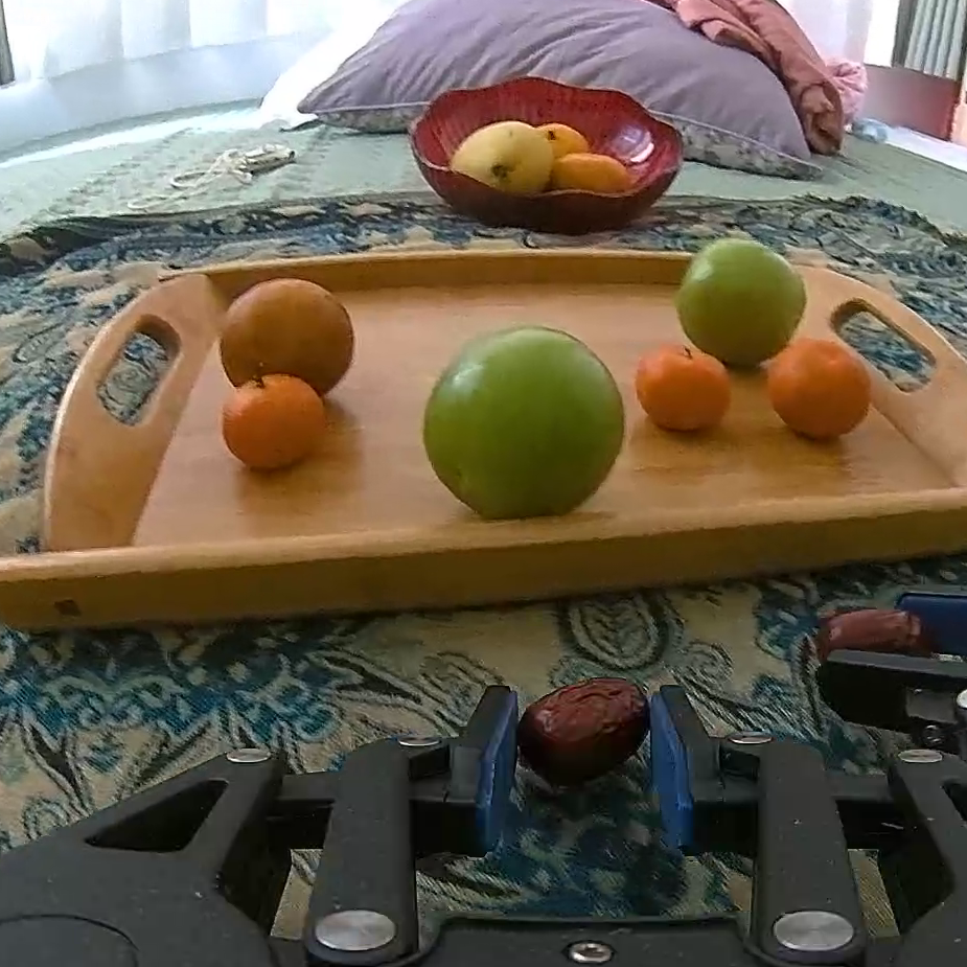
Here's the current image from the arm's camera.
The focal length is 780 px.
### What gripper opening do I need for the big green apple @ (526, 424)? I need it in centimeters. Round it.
5

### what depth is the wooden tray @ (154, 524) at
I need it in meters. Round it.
0.22

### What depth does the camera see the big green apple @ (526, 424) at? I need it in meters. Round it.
0.21

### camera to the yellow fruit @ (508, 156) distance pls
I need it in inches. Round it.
20

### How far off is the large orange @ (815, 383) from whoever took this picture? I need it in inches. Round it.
11

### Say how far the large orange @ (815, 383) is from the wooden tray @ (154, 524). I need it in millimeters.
238

